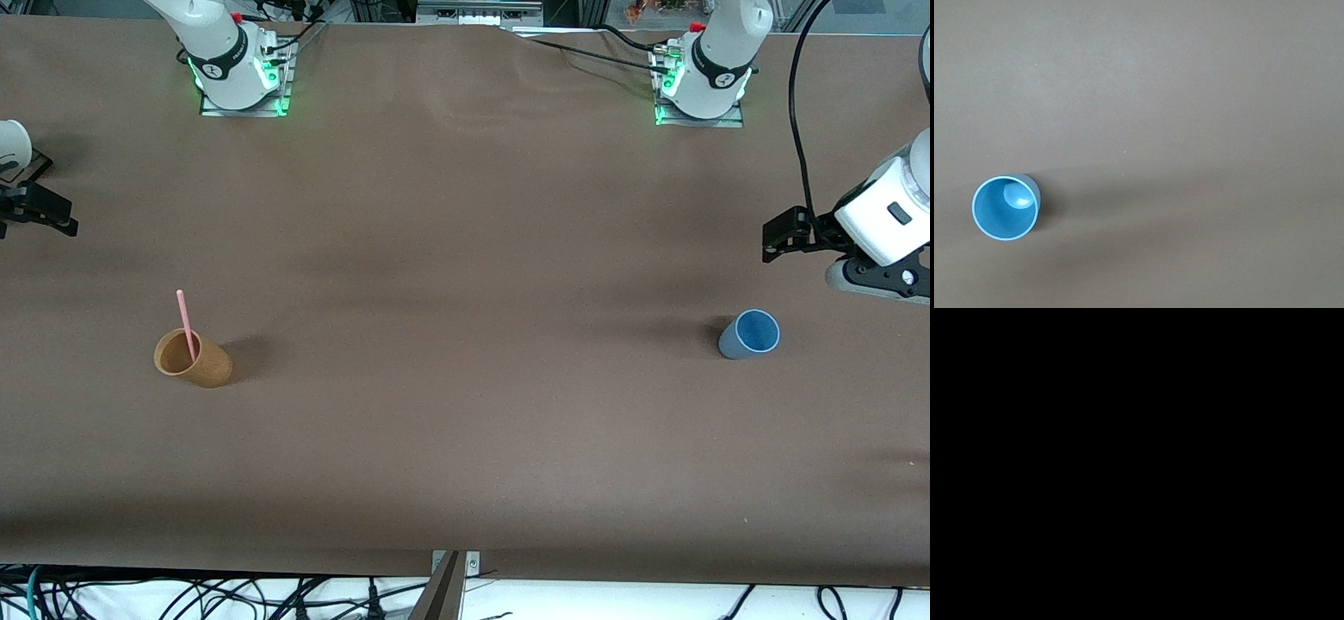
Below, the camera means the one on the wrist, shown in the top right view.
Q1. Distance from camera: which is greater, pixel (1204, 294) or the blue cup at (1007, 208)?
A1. Pixel (1204, 294).

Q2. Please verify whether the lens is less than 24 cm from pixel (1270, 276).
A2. No.

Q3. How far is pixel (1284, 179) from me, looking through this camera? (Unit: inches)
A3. 23.0 in.

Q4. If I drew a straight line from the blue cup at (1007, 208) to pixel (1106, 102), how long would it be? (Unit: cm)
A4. 20.6 cm.

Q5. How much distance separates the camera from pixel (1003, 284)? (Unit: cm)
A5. 54.2 cm.

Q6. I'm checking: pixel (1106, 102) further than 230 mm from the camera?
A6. Yes.

